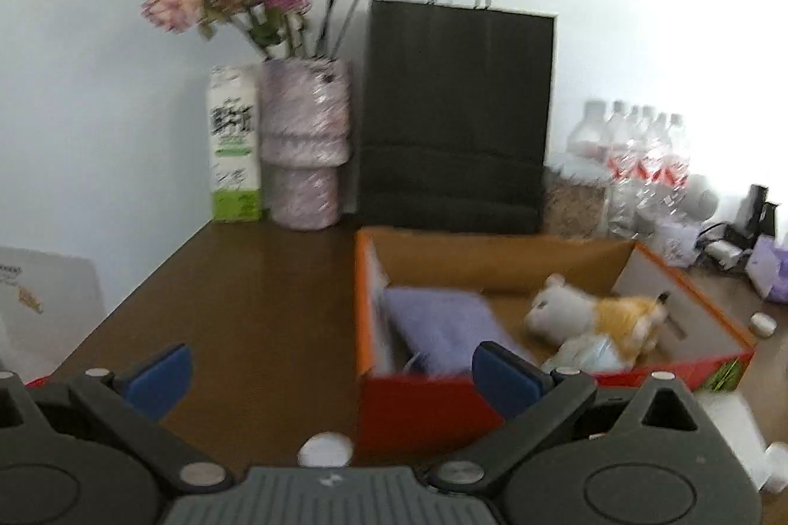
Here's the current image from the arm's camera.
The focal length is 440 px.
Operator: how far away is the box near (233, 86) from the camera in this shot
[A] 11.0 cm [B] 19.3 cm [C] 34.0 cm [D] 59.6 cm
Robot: D
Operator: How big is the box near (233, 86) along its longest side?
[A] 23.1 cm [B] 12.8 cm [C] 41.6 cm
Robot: A
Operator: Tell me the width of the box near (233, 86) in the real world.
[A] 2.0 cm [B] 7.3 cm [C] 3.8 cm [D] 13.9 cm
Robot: B
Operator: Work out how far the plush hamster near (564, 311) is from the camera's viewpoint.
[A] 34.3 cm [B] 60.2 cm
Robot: A
